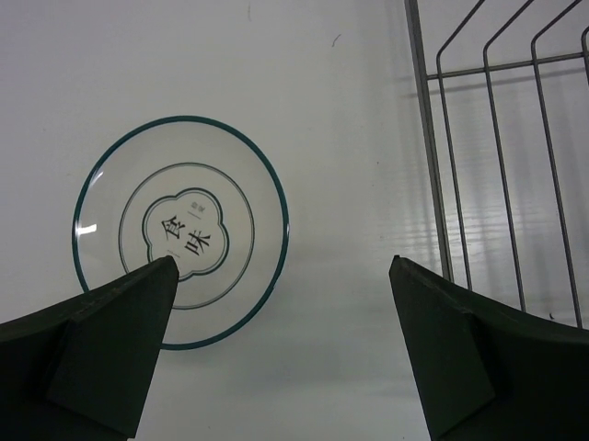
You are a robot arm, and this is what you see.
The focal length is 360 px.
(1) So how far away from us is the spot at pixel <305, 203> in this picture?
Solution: Approx. 0.277 meters
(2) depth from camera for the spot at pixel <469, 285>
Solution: Approx. 0.245 meters
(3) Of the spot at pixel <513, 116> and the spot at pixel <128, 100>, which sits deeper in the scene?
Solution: The spot at pixel <128, 100>
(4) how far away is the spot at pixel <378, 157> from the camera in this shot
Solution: Approx. 0.271 meters
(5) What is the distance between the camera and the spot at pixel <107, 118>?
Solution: Approx. 0.318 meters
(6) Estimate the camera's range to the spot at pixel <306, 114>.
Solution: Approx. 0.285 meters
